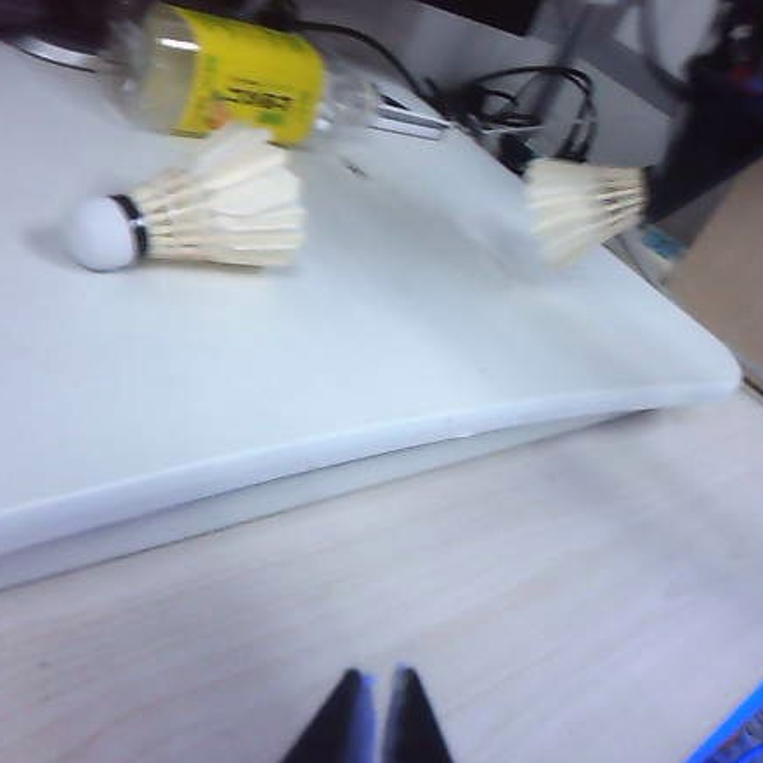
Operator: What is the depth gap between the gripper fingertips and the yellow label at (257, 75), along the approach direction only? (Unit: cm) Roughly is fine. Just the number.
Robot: 39
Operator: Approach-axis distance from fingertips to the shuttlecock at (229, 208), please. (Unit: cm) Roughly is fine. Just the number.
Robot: 24
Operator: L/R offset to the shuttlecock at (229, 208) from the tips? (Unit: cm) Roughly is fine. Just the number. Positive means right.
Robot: -9
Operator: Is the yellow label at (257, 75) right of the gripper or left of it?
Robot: left
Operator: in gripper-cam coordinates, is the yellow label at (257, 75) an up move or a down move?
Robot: up
